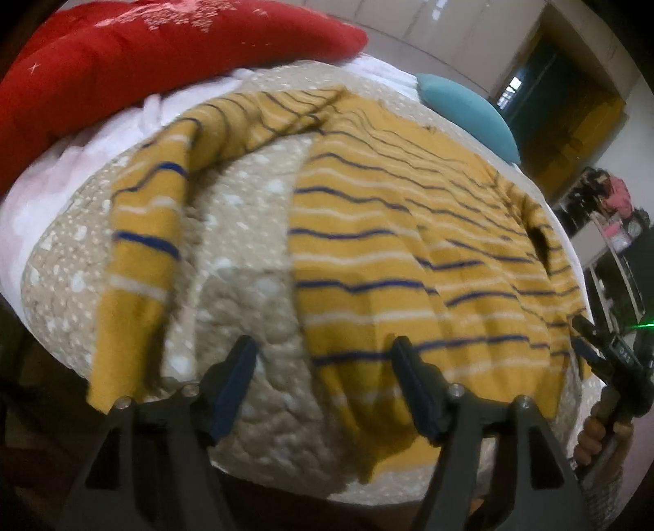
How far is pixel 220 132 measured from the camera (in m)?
0.15

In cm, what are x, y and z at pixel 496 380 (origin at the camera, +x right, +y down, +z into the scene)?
(12.4, 7.7, 13.9)

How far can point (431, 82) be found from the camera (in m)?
0.60

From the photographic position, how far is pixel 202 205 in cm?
15.3

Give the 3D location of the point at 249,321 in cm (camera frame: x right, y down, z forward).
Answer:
(-3.8, 2.4, 12.3)

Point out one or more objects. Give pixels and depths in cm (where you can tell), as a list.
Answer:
- long red bolster (143, 53)
- white sheet (61, 176)
- bed (245, 253): 14.4 cm

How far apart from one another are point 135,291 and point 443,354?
16.2 cm

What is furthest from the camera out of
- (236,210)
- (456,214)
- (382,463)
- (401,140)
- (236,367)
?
(401,140)

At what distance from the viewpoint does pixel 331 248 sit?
156 millimetres

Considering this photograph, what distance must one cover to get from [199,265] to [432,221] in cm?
20.9

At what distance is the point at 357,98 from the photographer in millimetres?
364

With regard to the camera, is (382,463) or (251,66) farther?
(251,66)

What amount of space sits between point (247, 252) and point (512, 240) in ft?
1.13

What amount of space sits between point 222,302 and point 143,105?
0.31m

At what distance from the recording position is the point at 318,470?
4.07 inches

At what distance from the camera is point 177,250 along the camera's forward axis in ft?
0.33

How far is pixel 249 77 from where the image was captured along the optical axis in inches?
11.73

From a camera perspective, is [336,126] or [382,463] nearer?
[382,463]
